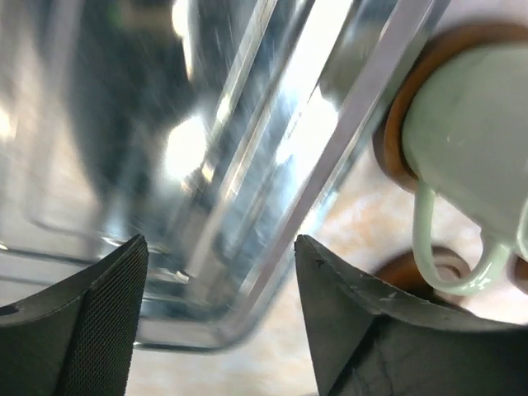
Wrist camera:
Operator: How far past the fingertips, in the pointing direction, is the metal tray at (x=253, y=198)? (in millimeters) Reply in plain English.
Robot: Estimated 65mm.
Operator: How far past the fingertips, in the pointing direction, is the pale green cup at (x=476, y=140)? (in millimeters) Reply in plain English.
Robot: Estimated 41mm.
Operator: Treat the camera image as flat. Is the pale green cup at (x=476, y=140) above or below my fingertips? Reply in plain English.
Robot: The pale green cup at (x=476, y=140) appears above the fingertips in the camera image.
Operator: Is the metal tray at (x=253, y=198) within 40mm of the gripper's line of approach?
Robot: no
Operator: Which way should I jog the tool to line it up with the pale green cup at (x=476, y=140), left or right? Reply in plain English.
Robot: It's right for the pale green cup at (x=476, y=140).
